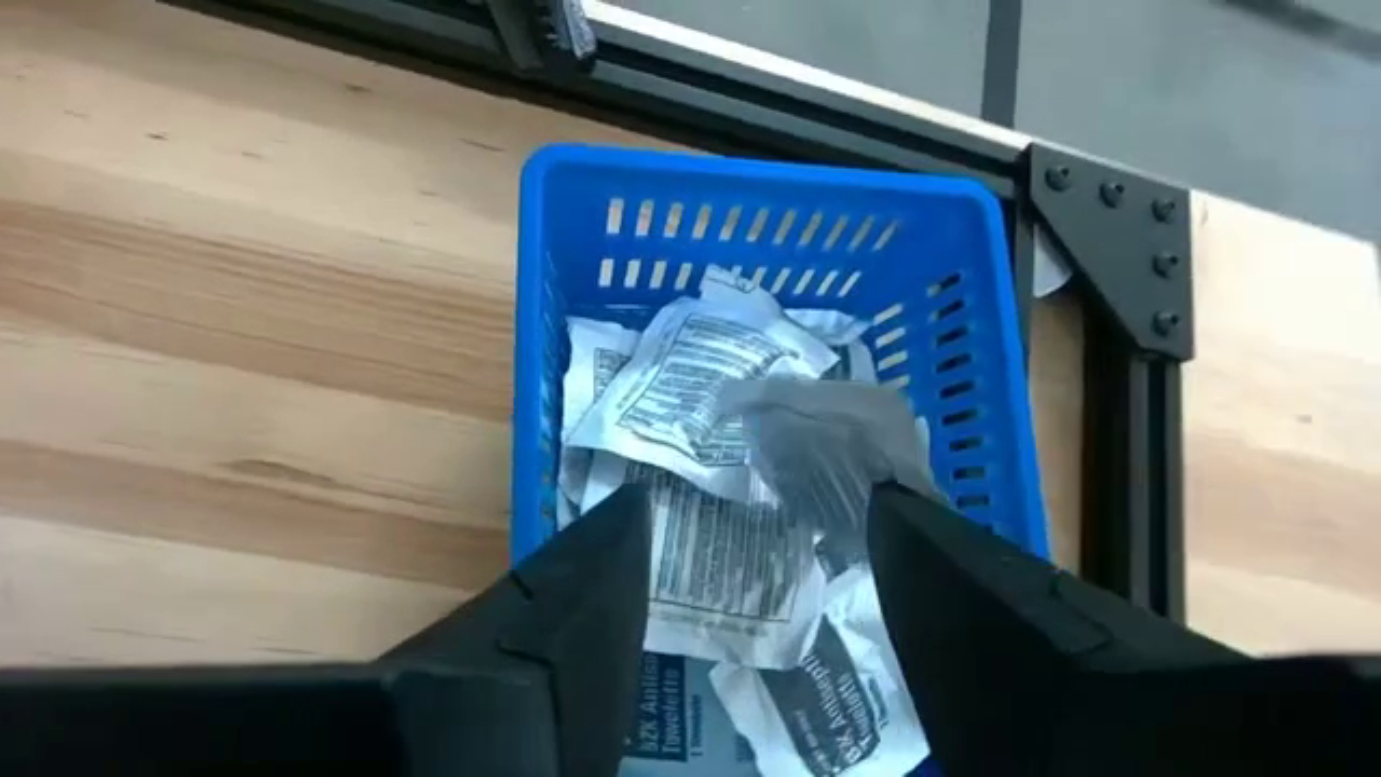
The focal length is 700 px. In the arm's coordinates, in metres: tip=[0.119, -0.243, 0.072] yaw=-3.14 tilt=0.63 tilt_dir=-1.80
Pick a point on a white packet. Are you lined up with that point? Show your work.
White packet: at (827, 719)
Spot straight below the gripper: (724, 527)
Error right in the picture ~ 0.023 m
Error up in the picture ~ -0.039 m
Picture right, in the arm's axes = (cos(yaw), sin(yaw)) = (cos(-3.14), sin(-3.14)) = (-1.000, -0.002)
Picture up, in the arm's axes = (-sin(yaw), cos(yaw)) = (0.002, -1.000)
Move = error right * picture right + error up * picture up = 0.023 * (-1.000, -0.002) + (-0.039) * (0.002, -1.000) = (-0.023, 0.039) m
Goal = tip + move = (0.119, -0.243) + (-0.023, 0.039) = (0.096, -0.204) m
Distance to move = sqrt((-0.023)**2 + 0.039**2) = 0.045 m
Lined up (within 0.02 m)? 0.045 >= 0.02, so no
